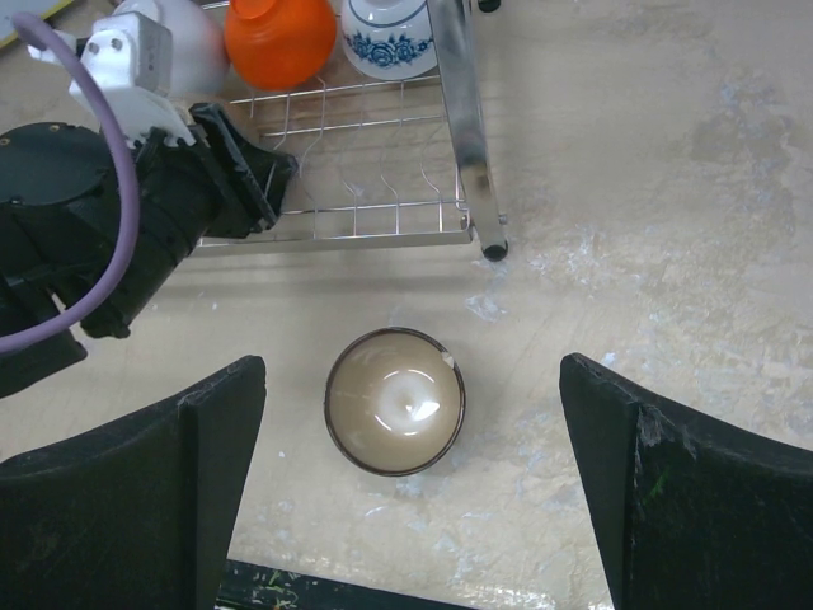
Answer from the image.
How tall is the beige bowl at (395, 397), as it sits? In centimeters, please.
5.5 cm

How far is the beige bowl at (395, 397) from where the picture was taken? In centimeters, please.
44.1 cm

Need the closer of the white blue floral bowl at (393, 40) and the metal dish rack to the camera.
the white blue floral bowl

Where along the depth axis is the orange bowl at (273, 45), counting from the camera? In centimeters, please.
44.6 cm

